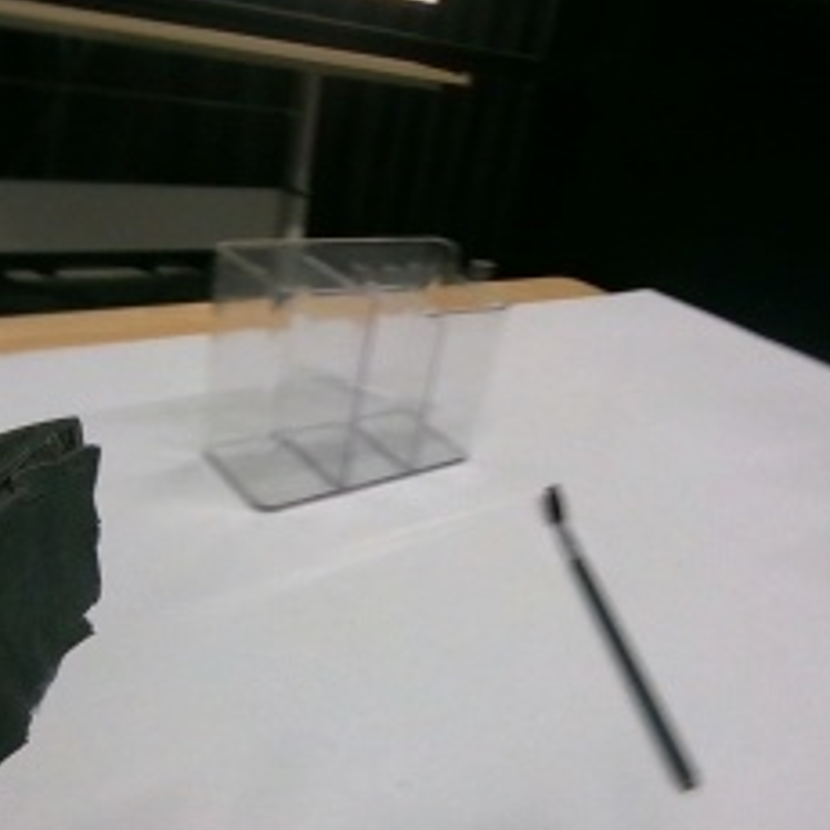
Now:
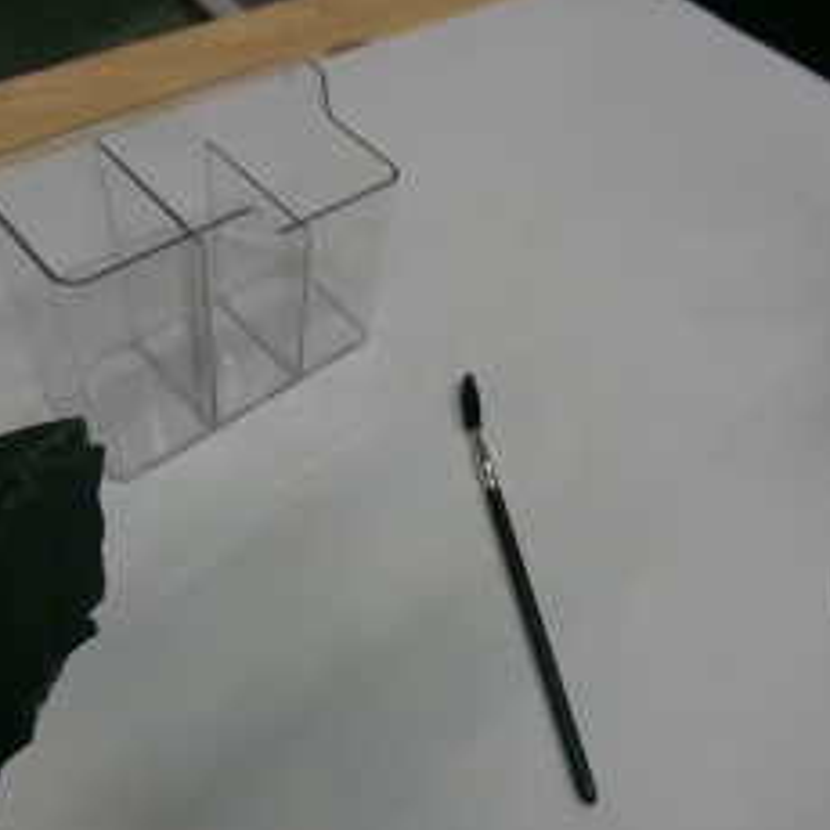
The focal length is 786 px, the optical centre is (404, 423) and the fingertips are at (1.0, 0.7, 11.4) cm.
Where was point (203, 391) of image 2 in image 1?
[334, 467]
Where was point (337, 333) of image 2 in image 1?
[444, 451]
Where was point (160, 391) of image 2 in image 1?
[298, 464]
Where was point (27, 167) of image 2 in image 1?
[254, 245]
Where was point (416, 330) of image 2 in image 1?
[507, 463]
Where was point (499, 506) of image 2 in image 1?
[585, 570]
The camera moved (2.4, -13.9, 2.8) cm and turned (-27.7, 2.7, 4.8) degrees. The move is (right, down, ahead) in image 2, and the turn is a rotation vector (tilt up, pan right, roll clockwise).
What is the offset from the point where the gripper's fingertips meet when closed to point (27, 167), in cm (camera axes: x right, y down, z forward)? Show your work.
Match in image 1: (254, 245)
Lens distortion: small
Without the rotation = (254, 245) rotated by (27.7, -2.7, -4.8) degrees = (129, -231)
Disparity in y = -231 - 167 = -398 px
Pixels from centre = -231 - 423 = -654 px
Depth = (focal length · move down - pixels from centre · move ahead) / disparity = (786 · (-13.9) - (-654) · 2.8) / (-398) = (-10925.4 - (-1831.2)) / (-398) = -9094.2 / (-398) = 22.8 cm
Right of the camera = (x - centre x) · depth / focal length = (27 - 404) · 22.8 / 786 = -10.9 cm
Down from the camera = (y - centre y) · depth / focal length = (167 - 423) · 22.8 / 786 = -7.4 cm
From the fingertips = (right, down, depth) - fingertips = (-10.9, -7.4, 22.8) - (1.0, 0.7, 11.4) = (-11.9, -8.1, 11.4) cm
Would the fingertips close on that exact spot? no
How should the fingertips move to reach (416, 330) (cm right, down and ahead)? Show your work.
Match in image 1: (507, 463)
Lens distortion: small
Without the rotation = (507, 463) rotated by (27.7, -2.7, -4.8) degrees = (463, 53)
Disparity in y = 53 - 330 = -277 px
Pixels from centre = 53 - 423 = -370 px
Depth = (focal length · move down - pixels from centre · move ahead) / disparity = (786 · (-13.9) - (-370) · 2.8) / (-277) = (-10925.4 - (-1036)) / (-277) = -9889.4 / (-277) = 35.7 cm
Right of the camera = (x - centre x) · depth / focal length = (416 - 404) · 35.7 / 786 = 0.5 cm
Down from the camera = (y - centre y) · depth / focal length = (330 - 423) · 35.7 / 786 = -4.2 cm
From the fingertips = (right, down, depth) - fingertips = (0.5, -4.2, 35.7) - (1.0, 0.7, 11.4) = (-0.5, -4.9, 24.3) cm
Would the fingertips close on that exact spot? no
